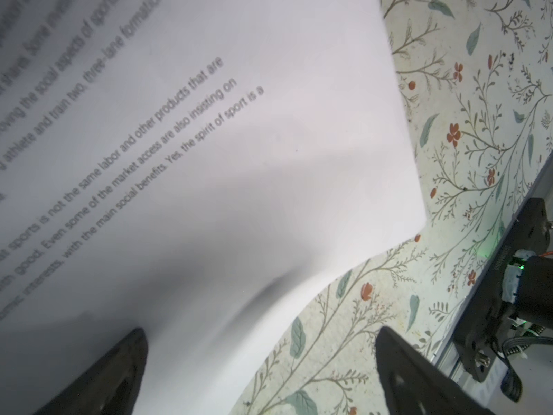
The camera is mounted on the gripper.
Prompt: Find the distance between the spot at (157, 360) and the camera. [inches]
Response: 3.8in.

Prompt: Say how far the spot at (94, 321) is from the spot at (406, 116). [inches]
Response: Roughly 8.1in.

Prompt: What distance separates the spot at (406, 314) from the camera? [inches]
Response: It's about 7.4in away.

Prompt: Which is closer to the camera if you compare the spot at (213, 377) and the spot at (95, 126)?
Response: Going with the spot at (95, 126).

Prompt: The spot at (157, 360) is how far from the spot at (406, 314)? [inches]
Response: Approximately 7.0in.

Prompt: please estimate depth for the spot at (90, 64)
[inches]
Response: 2.9in from the camera.

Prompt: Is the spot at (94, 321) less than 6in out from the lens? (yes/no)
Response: yes

